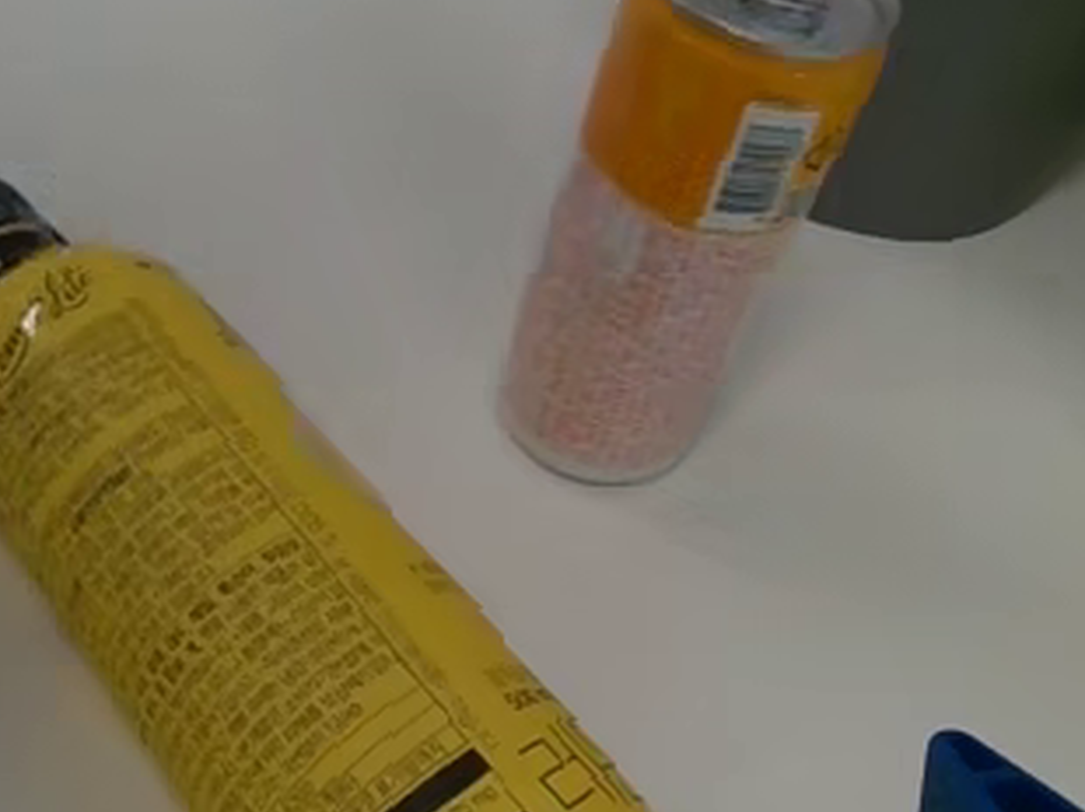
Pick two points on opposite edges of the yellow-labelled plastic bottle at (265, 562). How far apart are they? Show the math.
Physical size ~ 5.8 cm
Endpoints: (107, 681), (364, 488)
Size in pixels = sqrt((364 - 107)**2 + (681 - 488)**2) = 321 px
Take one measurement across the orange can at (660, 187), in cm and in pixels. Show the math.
Physical size ~ 4.7 cm
Endpoints: (578, 159), (789, 233)
Size in pixels = sqrt((789 - 578)**2 + (233 - 159)**2) = 224 px
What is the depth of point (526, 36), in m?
0.481
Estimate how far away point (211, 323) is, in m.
0.281
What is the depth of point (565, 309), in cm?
31.5
